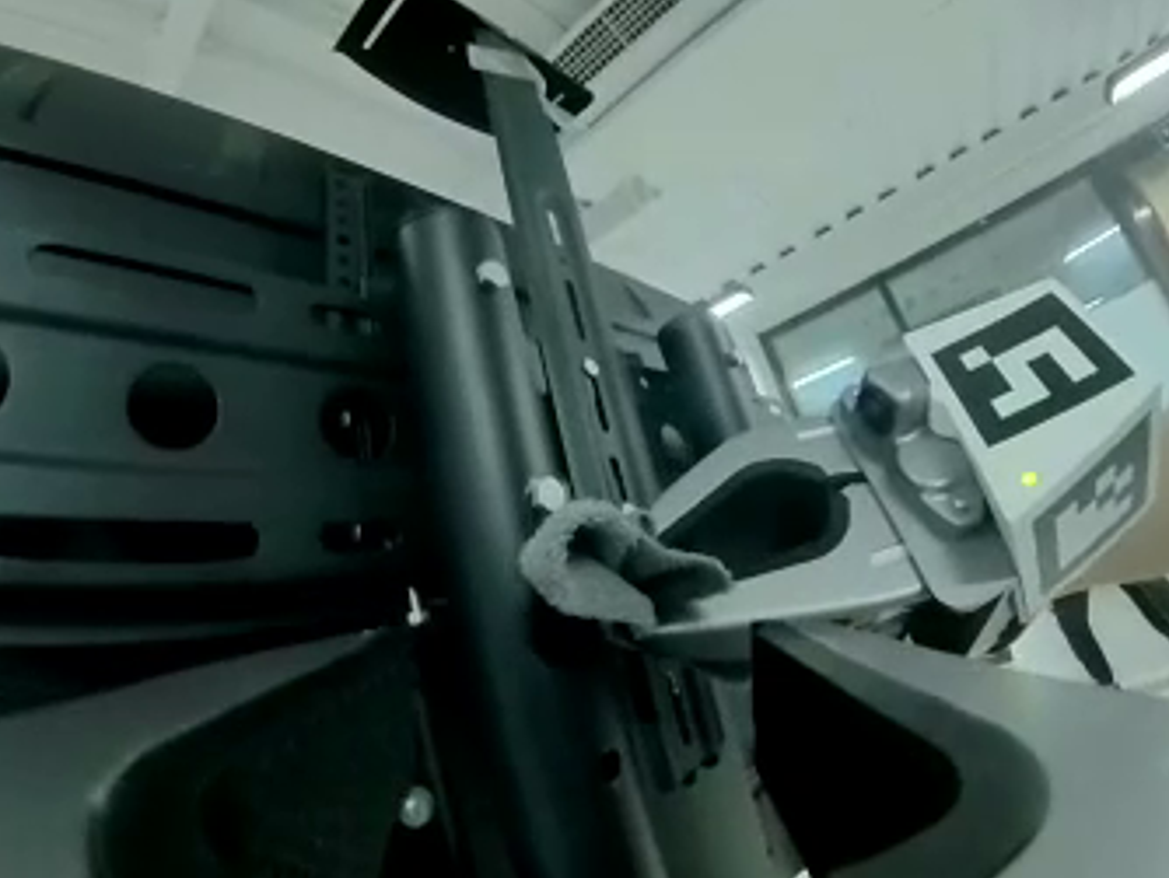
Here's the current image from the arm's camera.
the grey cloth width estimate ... 3.1 centimetres.
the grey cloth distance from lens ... 16.2 centimetres.
